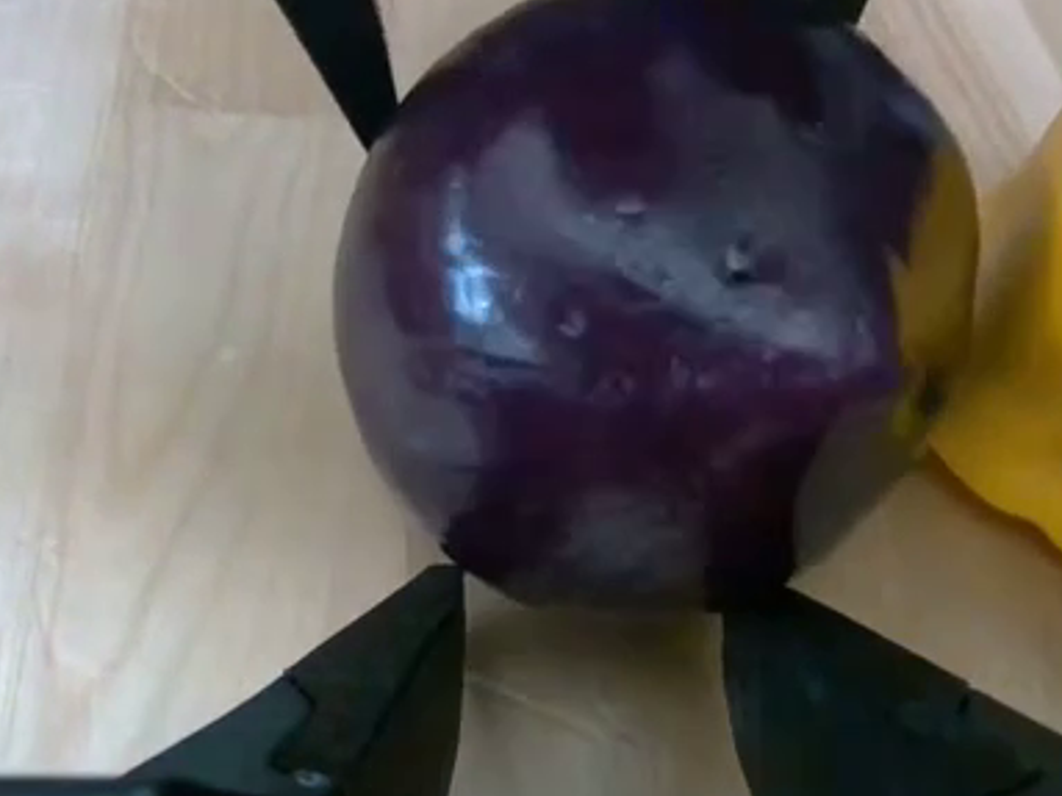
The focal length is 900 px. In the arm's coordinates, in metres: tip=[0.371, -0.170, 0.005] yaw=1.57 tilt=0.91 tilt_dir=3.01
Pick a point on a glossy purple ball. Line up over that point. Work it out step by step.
Glossy purple ball: at (644, 275)
Spot straight below the gripper: (573, 610)
Error right in the image: about -0.008 m (measured in the arm's xy plane; from this camera angle, the point appears right of the landing spot)
Error up in the image: about 0.005 m
Image right, in the arm's axes = (cos(yaw), sin(yaw)) = (cos(1.57), sin(1.57)) = (0.001, 1.000)
Image up, in the arm's axes = (-sin(yaw), cos(yaw)) = (-1.000, 0.001)
Move = error right * image right + error up * image up = -0.008 * (0.001, 1.000) + 0.005 * (-1.000, 0.001) = (-0.005, -0.008) m
Goal = tip + move = (0.371, -0.170) + (-0.005, -0.008) = (0.366, -0.178) m
Distance to move = sqrt((-0.005)^2 + (-0.008)^2) = 0.009 m
Lined up before the move (within 0.02 m)? 0.009 < 0.02, so yes
